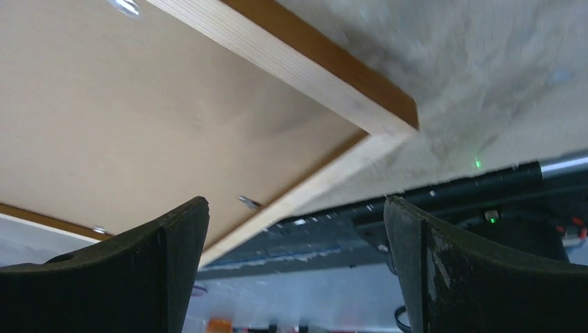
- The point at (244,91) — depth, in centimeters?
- 14.4 centimeters
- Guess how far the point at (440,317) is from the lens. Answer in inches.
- 3.7 inches
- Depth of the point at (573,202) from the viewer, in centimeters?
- 18.7 centimeters
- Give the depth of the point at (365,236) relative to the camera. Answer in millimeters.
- 264 millimeters
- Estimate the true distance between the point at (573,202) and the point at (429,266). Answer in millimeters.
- 156 millimeters
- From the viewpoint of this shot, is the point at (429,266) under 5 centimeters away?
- no
